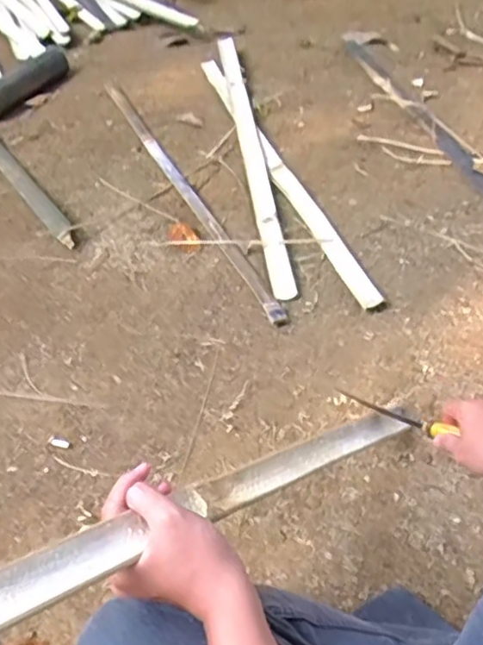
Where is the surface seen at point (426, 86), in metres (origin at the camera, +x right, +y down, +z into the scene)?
(0.421, -0.535, 1.467)

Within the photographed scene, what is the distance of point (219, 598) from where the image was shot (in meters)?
0.425

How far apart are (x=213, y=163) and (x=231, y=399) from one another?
1.932ft

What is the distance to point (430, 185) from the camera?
118.3 cm

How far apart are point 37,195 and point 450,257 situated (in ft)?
2.570

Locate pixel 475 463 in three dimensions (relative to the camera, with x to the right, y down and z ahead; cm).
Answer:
(23.2, 13.9, 61.9)

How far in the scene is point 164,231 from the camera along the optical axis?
1.175 metres

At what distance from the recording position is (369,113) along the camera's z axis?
4.518 feet

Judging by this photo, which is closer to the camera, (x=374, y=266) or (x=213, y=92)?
(x=374, y=266)

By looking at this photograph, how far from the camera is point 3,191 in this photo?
50.03 inches

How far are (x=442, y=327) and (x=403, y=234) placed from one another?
211 mm

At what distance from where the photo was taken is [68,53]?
1.766 m

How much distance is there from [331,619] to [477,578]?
256mm

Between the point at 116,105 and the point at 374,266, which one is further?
the point at 116,105

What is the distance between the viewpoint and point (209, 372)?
937 millimetres

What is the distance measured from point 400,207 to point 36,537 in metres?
0.804

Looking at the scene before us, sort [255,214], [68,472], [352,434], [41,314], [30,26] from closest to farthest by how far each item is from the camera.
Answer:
1. [352,434]
2. [68,472]
3. [41,314]
4. [255,214]
5. [30,26]

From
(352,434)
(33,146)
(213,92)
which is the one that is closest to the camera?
(352,434)

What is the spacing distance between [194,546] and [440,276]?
0.717 m

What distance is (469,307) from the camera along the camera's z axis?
0.970 meters

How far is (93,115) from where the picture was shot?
4.812 ft

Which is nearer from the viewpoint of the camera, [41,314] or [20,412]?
[20,412]

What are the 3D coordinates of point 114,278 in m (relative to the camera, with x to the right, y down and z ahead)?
(-0.214, -0.074, 1.059)
